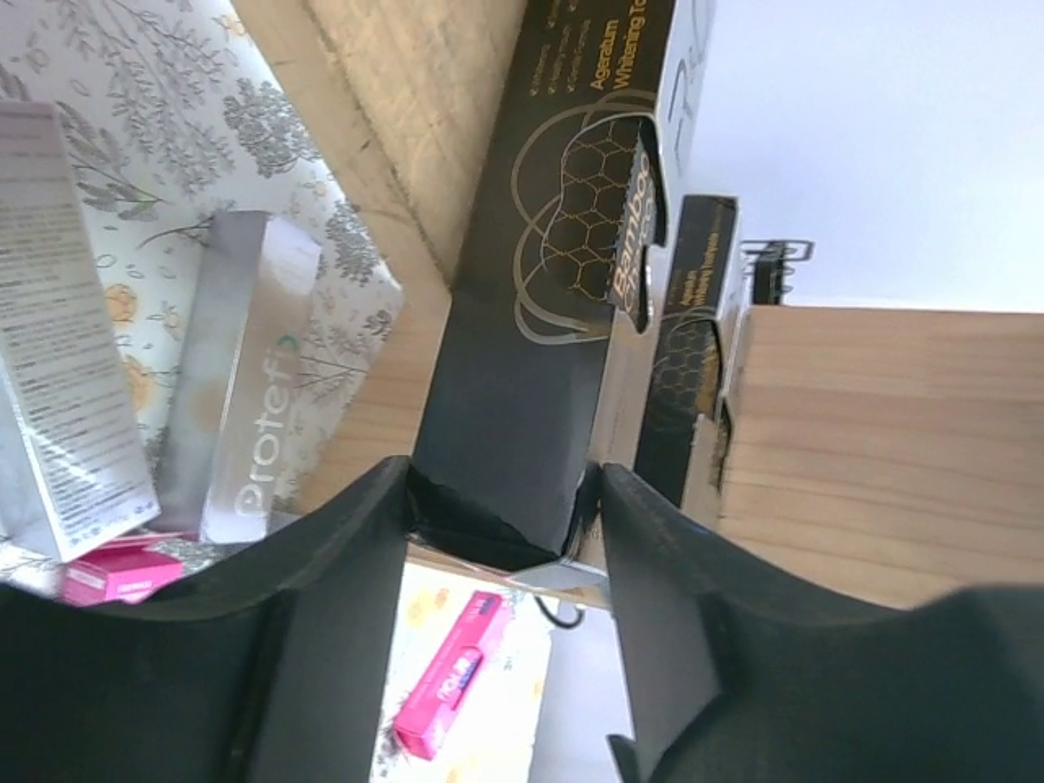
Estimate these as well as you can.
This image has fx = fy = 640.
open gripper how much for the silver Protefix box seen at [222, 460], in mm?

55

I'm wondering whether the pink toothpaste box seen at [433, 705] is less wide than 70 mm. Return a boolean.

true

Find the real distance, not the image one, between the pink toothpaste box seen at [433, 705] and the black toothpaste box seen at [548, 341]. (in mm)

492

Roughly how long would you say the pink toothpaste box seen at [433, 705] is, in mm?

162

